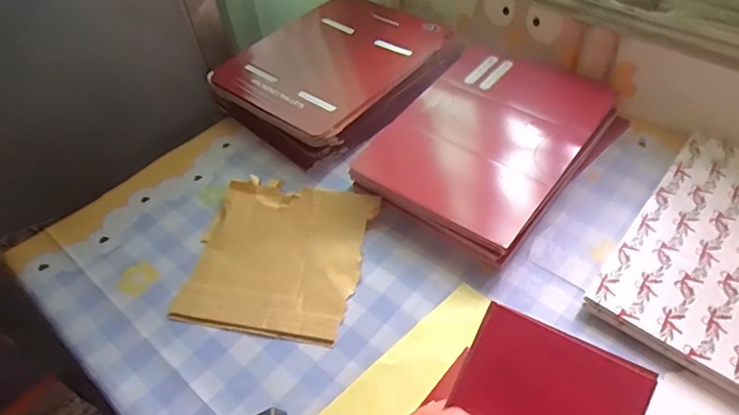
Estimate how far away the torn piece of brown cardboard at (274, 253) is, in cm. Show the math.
Edge pixels: (169, 316), (379, 197)
True size ≈ 22.2 cm
Size in the image = √((379 - 169)² + (316 - 197)²) = 241 px
Focal length ≈ 500 px
Distance = focal length · true size / size in the image = 500 · 22.2 / 241 = 46.1 cm
